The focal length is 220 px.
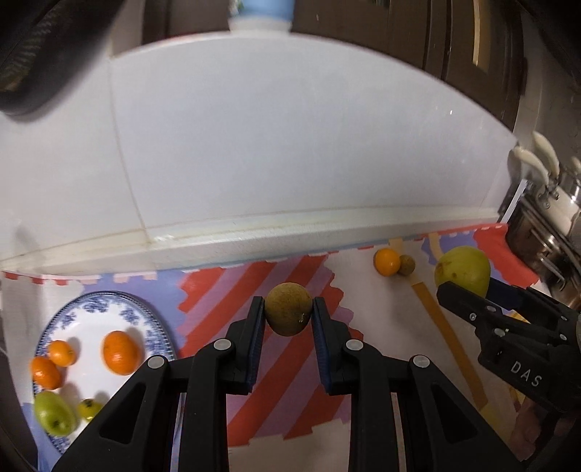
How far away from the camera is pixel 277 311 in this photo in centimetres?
10.6

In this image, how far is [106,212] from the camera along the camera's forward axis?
0.602 ft

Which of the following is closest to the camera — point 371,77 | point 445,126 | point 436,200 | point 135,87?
point 135,87

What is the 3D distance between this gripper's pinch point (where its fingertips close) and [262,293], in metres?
0.112

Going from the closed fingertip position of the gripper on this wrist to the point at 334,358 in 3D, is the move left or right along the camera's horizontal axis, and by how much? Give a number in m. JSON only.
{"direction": "right", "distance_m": 0.017}

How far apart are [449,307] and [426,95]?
8.80 inches

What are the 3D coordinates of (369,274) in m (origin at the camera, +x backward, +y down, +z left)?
(-0.266, 0.034, -0.102)

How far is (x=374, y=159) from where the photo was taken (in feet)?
0.737

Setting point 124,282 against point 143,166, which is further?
point 124,282

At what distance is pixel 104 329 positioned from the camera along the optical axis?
0.562ft

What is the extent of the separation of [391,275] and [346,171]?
0.139m

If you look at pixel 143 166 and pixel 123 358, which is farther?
pixel 143 166

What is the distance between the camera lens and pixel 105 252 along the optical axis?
0.203m

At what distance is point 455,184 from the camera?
0.919ft

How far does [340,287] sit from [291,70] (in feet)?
0.751

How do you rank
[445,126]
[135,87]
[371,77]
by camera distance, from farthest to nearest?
[445,126] → [371,77] → [135,87]

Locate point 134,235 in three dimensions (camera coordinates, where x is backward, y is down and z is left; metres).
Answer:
(-0.213, -0.013, 0.175)

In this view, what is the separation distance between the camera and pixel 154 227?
0.216 meters

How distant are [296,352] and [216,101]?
0.761ft

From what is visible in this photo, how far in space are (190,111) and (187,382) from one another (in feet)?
0.618

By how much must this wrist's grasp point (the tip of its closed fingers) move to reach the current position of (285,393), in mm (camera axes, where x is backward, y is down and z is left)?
(-31, 90, 2)

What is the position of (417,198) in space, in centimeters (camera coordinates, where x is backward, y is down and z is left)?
(-28.1, -7.1, -19.0)

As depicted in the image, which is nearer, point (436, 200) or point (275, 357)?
point (275, 357)

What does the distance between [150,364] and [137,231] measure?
8.06 inches

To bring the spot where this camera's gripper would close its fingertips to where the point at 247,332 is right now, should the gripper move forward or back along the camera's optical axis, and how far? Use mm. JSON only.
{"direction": "back", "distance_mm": 47}

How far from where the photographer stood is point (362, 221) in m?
0.275

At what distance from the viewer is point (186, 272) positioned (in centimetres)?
23.8
